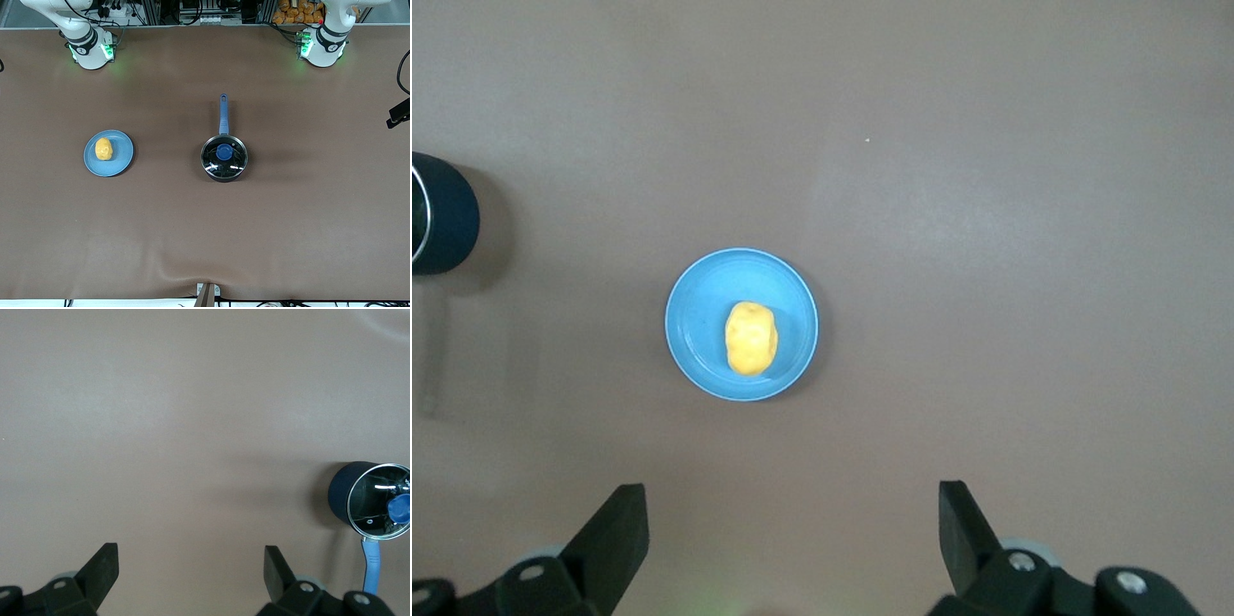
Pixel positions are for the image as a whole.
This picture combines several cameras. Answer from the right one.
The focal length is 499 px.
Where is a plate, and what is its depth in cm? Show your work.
Pixel: (696, 334)
Opposite edges: (665, 325), (818, 325)
Size in pixels = 818 − 665 = 153 px
True size ≈ 19.9 cm
Depth = focal length × true size ÷ size in pixels = 499 × 19.9 ÷ 153 = 64.9 cm
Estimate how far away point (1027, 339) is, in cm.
63.8
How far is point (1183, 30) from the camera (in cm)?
58.2
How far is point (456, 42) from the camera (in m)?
0.639
